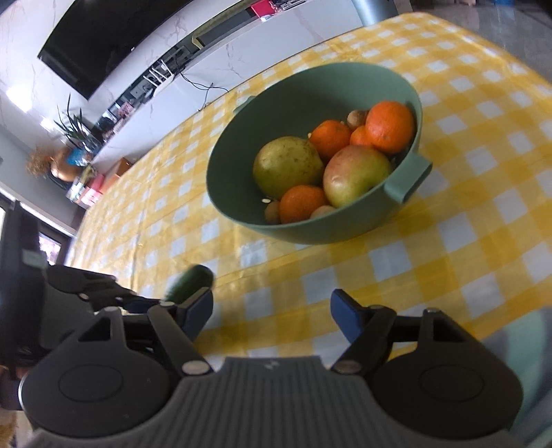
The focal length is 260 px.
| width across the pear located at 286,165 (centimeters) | 6.8 |
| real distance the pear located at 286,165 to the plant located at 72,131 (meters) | 2.463 |
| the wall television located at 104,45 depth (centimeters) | 116.0 |
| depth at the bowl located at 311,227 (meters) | 0.165 |
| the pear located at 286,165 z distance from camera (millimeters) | 227 |
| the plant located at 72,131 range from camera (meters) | 1.663 |
